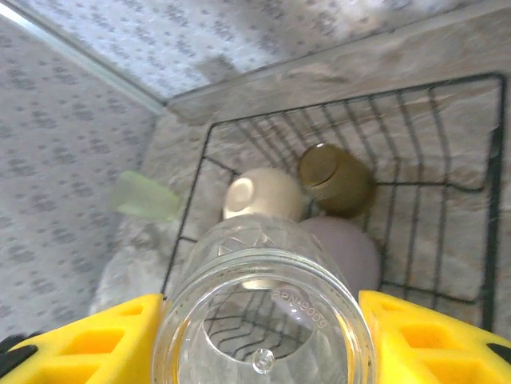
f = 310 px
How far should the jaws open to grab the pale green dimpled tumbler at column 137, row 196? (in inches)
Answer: approximately 2.8 in
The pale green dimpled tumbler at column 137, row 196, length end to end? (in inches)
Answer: approximately 5.0 in
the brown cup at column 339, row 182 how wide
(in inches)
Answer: approximately 2.3 in
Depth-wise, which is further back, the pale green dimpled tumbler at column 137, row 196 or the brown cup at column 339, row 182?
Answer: the pale green dimpled tumbler
